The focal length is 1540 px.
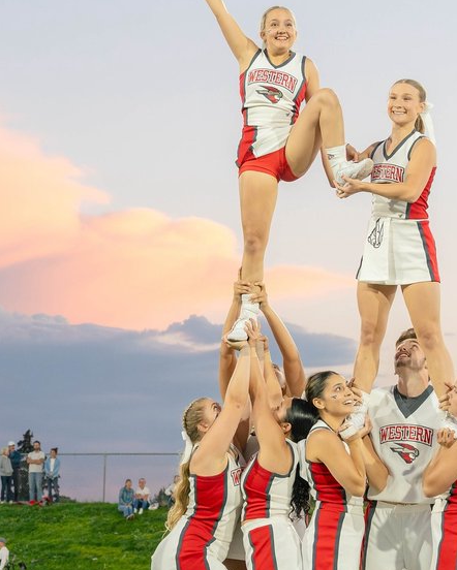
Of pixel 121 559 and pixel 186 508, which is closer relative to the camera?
pixel 186 508

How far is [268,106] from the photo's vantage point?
958 cm

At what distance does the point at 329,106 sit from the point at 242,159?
2.25ft

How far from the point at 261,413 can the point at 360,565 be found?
1035 millimetres

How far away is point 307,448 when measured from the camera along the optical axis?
8.56 metres

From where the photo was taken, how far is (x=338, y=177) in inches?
368

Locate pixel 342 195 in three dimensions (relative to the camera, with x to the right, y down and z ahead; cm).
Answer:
(69, -54, 935)

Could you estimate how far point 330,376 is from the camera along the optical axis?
8694mm

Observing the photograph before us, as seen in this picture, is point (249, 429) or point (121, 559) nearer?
point (249, 429)

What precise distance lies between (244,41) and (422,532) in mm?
3299

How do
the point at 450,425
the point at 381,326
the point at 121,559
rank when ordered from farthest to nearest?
the point at 121,559, the point at 381,326, the point at 450,425

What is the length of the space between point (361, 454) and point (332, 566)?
0.66m

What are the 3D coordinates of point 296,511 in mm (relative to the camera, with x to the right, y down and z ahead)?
(388, 1304, 8939)

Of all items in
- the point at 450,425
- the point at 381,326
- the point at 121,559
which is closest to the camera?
the point at 450,425

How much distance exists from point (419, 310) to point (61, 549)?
1164 inches

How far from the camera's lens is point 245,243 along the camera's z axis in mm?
9636

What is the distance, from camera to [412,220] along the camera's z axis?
9.63 m

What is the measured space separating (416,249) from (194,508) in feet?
7.24

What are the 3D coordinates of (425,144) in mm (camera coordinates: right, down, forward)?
(1214, -872, 9516)

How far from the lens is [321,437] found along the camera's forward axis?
8478mm

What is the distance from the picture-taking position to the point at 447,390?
9041mm

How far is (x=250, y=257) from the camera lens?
9.63 meters

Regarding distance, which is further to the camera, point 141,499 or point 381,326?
point 141,499
